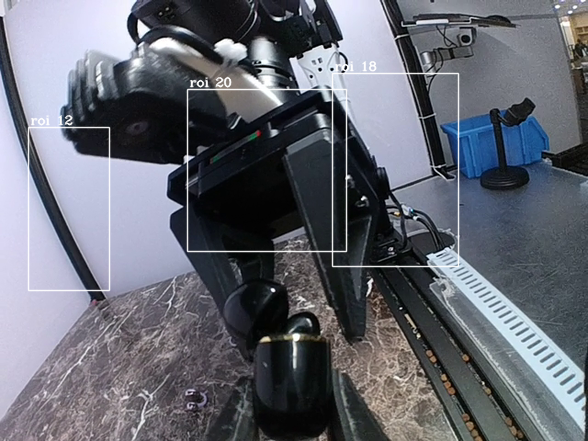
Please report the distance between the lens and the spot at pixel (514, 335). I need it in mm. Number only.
241
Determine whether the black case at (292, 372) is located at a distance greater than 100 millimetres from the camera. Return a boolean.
false
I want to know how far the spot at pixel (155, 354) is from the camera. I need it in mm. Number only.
440
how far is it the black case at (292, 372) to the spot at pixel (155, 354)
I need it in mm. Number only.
456
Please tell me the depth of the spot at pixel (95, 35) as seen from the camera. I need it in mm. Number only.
598
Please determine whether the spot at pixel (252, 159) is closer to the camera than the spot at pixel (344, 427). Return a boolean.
false
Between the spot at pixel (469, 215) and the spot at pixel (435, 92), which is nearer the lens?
spot at pixel (469, 215)
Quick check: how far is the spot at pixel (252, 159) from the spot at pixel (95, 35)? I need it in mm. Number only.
796
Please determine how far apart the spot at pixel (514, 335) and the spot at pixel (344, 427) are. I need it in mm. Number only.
286
